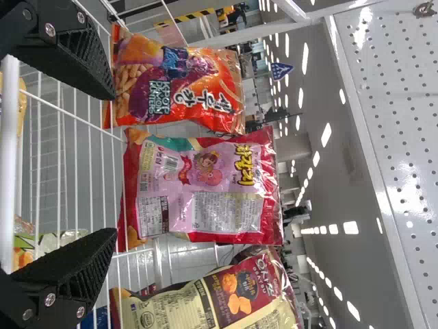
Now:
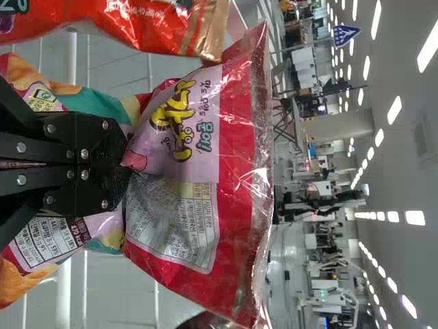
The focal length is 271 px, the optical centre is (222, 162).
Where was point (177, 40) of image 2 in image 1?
[229, 126]
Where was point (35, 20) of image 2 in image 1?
[169, 120]
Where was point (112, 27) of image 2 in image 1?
[203, 122]
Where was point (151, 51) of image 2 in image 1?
[218, 131]
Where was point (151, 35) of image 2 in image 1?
[219, 124]
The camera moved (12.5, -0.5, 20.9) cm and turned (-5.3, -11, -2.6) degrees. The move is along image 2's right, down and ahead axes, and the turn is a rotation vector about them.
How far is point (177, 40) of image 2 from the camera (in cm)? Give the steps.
In image 1: (229, 126)
Lens distortion: small
With the camera's turn undone = (229, 126) rotated by (5.3, 11, 2.6) degrees = (285, 100)
Disparity in x = 285 - 177 = 108 px
Pixels from centre = 285 - 222 = 63 px
Depth = (focal length × move right - pixels from centre × move ahead) / disparity = (271 × 12.5 - 63 × 20.9) / 108 = (3387.5 - 1316.7) / 108 = 2070.8 / 108 = 19.2 cm
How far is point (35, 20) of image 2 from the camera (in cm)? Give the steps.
In image 1: (169, 120)
Lens distortion: small
With the camera's turn undone = (169, 120) rotated by (5.3, 11, 2.6) degrees = (224, 94)
Disparity in x = 224 - 35 = 189 px
Pixels from centre = 224 - 222 = 2 px
Depth = (focal length × move right - pixels from centre × move ahead) / disparity = (271 × 12.5 - 2 × 20.9) / 189 = (3387.5 - 41.8) / 189 = 3345.7 / 189 = 17.7 cm
